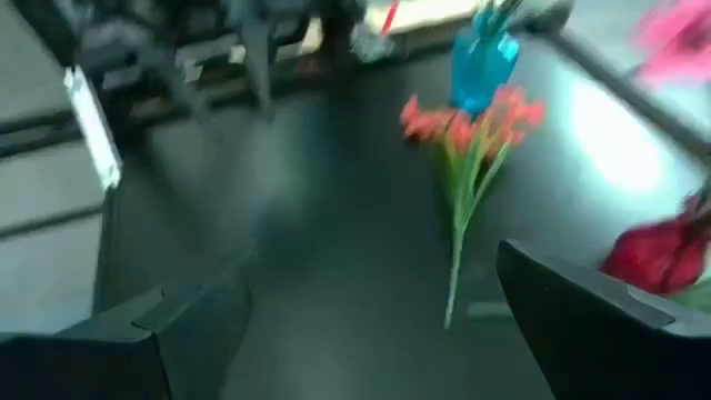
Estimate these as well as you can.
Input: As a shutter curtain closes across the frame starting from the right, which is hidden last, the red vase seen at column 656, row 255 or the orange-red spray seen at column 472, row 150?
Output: the orange-red spray
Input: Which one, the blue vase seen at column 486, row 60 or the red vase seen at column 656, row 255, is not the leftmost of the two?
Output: the red vase
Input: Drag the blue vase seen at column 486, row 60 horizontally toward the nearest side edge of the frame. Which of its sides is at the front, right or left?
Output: right
